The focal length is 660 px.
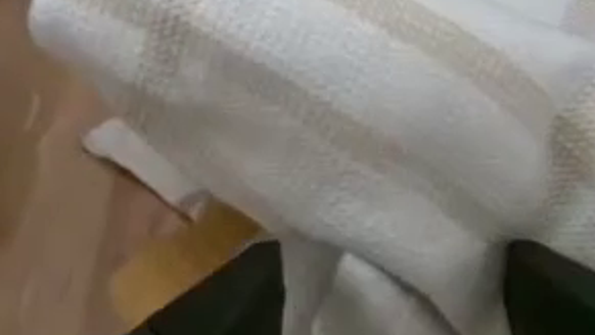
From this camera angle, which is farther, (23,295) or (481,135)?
(23,295)

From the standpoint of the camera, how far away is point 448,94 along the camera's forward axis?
106 millimetres

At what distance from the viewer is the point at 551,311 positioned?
8.6 cm

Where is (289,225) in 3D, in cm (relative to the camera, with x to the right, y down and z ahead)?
(-0.1, 1.1, 12.3)

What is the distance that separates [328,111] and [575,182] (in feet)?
0.14

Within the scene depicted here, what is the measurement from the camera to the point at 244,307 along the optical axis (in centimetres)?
8.0

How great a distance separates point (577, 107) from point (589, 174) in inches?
0.44

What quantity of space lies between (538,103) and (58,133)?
19.9 centimetres

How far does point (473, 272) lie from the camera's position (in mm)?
112

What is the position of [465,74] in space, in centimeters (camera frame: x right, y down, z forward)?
(2.7, -1.5, 10.6)

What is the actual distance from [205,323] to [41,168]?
0.19 m

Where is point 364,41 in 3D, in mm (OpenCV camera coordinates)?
(11, -21, 109)

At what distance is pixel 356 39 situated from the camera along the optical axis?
10.9cm

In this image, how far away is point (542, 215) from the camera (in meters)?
0.11

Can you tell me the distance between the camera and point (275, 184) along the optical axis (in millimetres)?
121

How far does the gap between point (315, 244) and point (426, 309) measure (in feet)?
0.08

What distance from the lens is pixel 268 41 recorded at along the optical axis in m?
0.11

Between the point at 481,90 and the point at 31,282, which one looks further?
the point at 31,282

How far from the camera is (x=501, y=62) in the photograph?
107 mm

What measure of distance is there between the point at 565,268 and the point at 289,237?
52 millimetres

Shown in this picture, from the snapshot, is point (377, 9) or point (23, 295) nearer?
point (377, 9)
